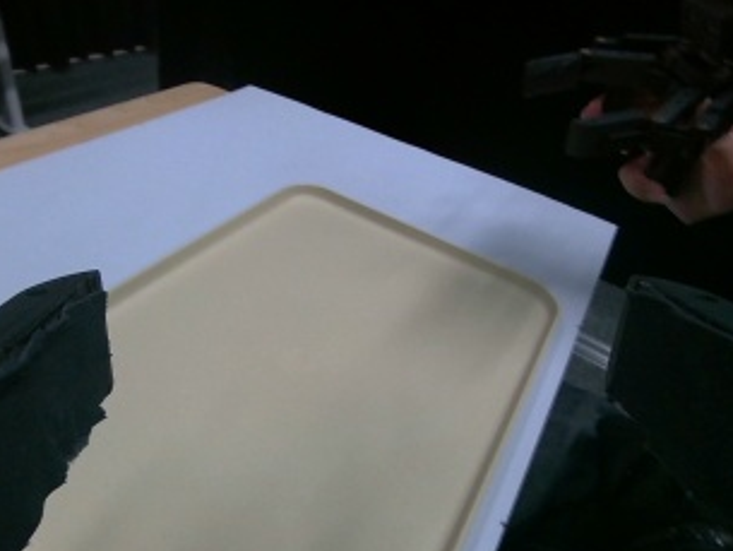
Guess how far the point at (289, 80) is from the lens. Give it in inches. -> roughly 49.7in
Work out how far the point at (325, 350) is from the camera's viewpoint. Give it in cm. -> roughly 35.6cm
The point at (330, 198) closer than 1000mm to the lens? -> yes
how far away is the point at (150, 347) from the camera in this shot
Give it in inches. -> roughly 12.7in
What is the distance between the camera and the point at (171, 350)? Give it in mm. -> roughly 325mm
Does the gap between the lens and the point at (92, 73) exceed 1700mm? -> yes
